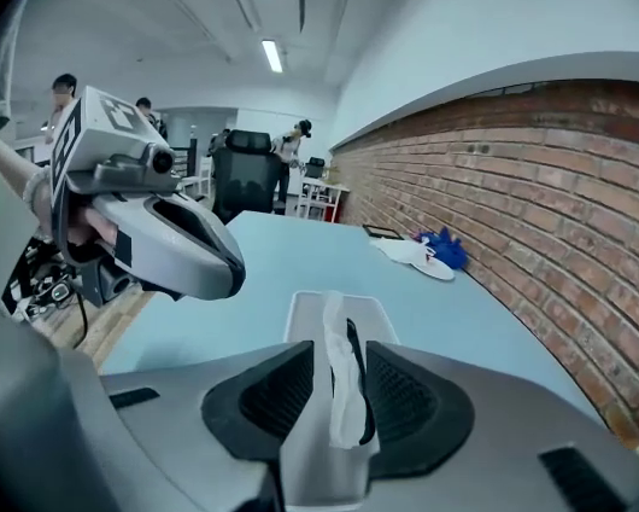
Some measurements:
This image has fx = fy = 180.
<question>Give the range difference of point column 349, row 116 relative to point column 234, row 199. Tell me briefly.</question>
<answer>2.6 feet farther.</answer>
<question>Estimate the distance that separates point column 234, row 199 and point column 210, row 188. Tell me briefly.</question>
<answer>Somewhere around 8.9 feet.</answer>
<question>Is point column 204, row 105 nearer the camera than point column 382, row 152 is? True or false?</question>
<answer>false</answer>
<question>Depth to point column 404, row 284, please. Tell me briefly.</question>
<answer>I'd say 1.3 feet.</answer>
<question>Could you tell me how far apart point column 349, row 116 and point column 362, row 89 really are? Tell me briefly.</question>
<answer>Straight line: 1.7 feet.</answer>
